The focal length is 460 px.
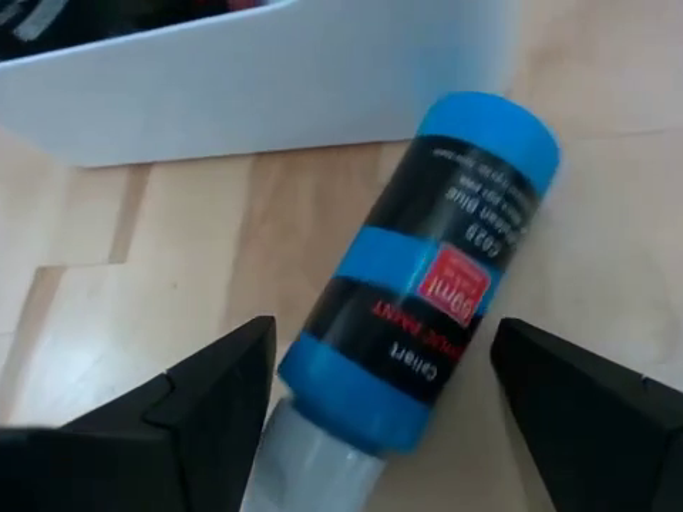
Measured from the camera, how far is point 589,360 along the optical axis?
81 mm

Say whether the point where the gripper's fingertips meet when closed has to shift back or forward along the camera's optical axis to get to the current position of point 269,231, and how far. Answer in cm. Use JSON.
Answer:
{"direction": "forward", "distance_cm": 3.6}

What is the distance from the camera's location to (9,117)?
0.485 feet

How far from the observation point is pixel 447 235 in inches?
3.71

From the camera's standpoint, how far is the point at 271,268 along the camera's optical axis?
0.460ft

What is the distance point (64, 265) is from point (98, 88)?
70 mm

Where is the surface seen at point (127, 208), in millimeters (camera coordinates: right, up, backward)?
(-77, 17, -167)

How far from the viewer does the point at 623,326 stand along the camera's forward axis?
0.347 ft

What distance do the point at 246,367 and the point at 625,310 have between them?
87 mm

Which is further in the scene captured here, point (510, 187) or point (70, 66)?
point (70, 66)

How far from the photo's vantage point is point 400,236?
9.6 centimetres

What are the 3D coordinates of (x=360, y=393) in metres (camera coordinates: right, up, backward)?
(0.004, -0.027, -0.089)

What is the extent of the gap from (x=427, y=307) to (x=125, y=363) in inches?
4.02

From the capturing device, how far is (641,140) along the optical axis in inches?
4.66

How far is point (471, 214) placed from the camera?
0.312 ft

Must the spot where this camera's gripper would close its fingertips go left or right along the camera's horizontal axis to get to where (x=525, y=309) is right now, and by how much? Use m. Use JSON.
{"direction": "right", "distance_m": 0.034}

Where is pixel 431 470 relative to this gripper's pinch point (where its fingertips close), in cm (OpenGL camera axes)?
(1.0, -3.2, -0.1)

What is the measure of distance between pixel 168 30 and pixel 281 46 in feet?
0.085

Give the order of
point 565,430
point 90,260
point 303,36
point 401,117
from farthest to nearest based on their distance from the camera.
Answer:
point 90,260, point 401,117, point 303,36, point 565,430

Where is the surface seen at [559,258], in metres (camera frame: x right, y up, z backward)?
(0.055, -0.001, -0.116)

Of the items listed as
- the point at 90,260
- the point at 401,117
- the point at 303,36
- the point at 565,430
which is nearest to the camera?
the point at 565,430

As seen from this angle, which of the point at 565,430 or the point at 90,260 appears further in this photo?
the point at 90,260

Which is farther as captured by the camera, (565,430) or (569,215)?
(569,215)

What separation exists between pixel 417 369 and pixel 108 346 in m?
0.107

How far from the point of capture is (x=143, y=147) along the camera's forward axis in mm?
159

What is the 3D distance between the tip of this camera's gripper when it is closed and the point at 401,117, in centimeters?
6.1

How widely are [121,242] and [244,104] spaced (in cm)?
7.0
